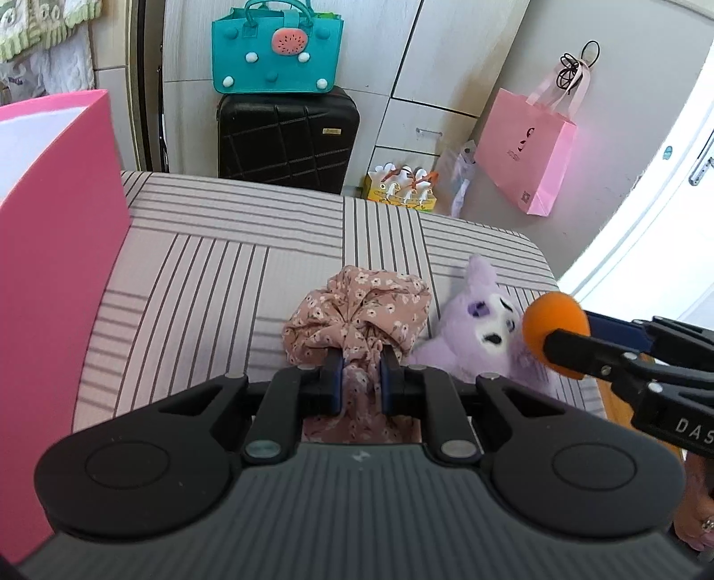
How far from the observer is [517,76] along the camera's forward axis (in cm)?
82.5

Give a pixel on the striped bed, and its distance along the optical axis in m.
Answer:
[214,268], 0.209 m

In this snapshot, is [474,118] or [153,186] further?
[474,118]

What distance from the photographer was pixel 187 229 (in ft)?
0.731

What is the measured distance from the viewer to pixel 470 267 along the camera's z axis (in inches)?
9.06

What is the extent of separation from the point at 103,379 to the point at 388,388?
0.518 ft

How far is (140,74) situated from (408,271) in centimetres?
73.8

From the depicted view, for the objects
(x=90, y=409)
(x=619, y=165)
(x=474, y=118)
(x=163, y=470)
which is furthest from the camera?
(x=474, y=118)

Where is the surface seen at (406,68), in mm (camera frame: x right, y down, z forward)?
(141, -619, 854)

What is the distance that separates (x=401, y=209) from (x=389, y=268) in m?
0.077

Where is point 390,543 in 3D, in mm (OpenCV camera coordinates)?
(4, 38, 35)

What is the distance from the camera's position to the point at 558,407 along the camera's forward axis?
0.232 feet

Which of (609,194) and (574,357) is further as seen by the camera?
(609,194)

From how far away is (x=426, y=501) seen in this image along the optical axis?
44 millimetres

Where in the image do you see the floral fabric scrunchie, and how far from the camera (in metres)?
[362,312], 0.160 metres

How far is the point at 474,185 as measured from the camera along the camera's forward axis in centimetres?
105.2

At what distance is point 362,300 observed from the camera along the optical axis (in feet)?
0.557

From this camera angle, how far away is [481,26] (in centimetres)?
75.1

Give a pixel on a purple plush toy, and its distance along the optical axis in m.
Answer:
(482, 330), 0.189 m

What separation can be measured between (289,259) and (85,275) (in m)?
0.140
